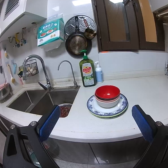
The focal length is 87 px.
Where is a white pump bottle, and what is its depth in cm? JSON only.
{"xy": [99, 73], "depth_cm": 67.1}
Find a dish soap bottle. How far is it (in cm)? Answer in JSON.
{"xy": [88, 73], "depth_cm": 62.4}
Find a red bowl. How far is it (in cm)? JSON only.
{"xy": [107, 92], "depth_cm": 43.8}
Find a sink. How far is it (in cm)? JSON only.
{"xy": [43, 97], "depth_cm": 63.1}
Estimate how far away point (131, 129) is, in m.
0.277
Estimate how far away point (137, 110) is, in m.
0.091
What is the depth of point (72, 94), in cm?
69.4
